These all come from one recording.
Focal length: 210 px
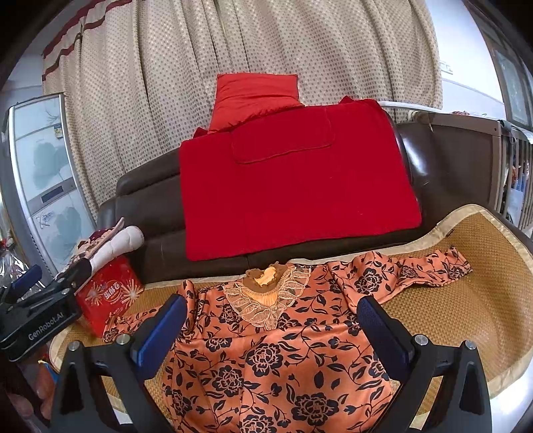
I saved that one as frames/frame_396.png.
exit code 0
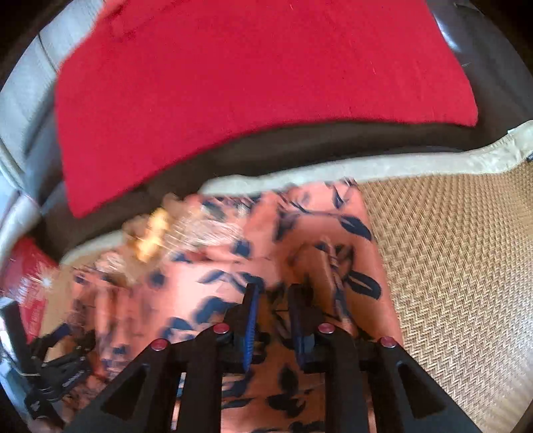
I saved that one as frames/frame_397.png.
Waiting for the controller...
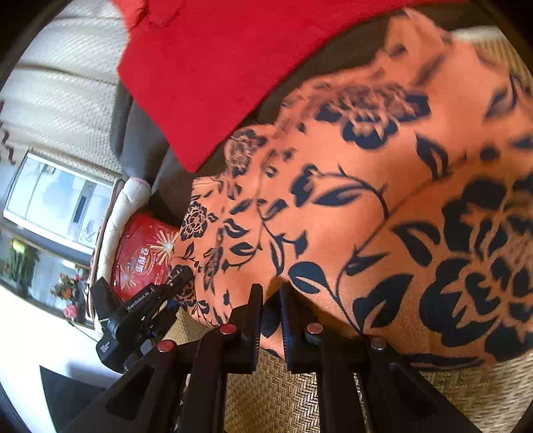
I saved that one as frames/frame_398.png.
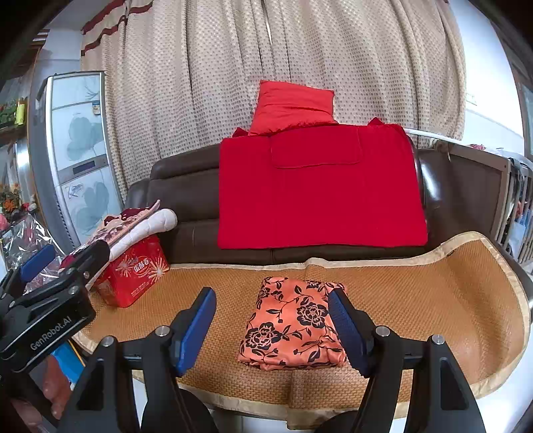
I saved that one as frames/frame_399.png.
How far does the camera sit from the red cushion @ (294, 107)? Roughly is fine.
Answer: 0.88 m
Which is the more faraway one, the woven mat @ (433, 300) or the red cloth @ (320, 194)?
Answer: the red cloth
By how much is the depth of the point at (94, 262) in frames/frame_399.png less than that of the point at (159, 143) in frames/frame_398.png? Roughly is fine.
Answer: 0.40 m
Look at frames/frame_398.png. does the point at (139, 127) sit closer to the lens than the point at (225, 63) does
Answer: no
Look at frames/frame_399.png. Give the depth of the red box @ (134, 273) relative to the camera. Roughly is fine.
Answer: 0.64 m
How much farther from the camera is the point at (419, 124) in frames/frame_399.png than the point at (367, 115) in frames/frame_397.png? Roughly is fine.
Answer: 0.66 m
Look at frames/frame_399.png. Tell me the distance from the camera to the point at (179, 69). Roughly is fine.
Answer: 0.84 m
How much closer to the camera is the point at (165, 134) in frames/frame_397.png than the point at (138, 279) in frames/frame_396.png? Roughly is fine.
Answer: 0.50 m
